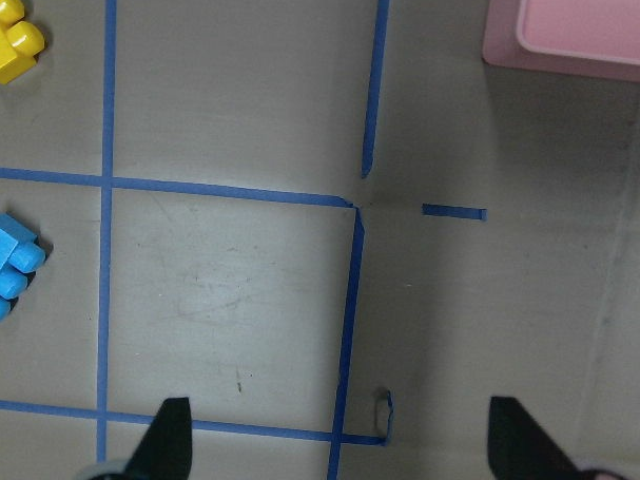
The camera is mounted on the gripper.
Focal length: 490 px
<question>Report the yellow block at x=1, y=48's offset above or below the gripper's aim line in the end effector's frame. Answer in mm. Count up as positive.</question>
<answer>181</answer>
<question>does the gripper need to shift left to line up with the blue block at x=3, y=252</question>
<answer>yes</answer>
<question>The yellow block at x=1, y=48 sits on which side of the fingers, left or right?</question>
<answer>left</answer>
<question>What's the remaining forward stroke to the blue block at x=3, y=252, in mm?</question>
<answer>280</answer>
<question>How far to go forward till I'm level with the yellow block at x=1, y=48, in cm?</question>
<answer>27.1</answer>
